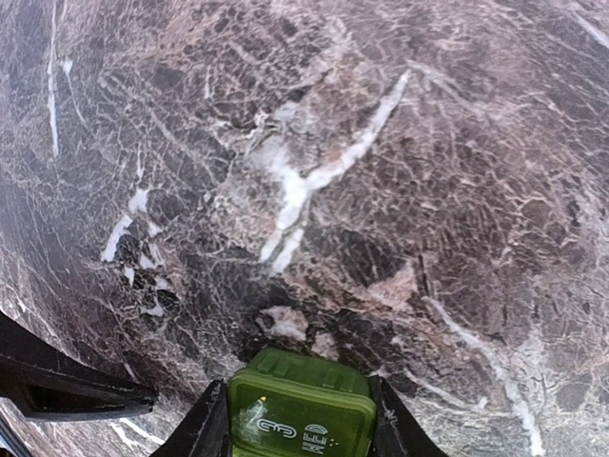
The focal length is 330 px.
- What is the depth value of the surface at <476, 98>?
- 7.6 cm.
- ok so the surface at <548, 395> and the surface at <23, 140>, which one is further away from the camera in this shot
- The surface at <23, 140>.
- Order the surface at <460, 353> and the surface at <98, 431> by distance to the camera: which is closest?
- The surface at <460, 353>.
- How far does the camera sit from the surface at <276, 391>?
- 7.6 cm.
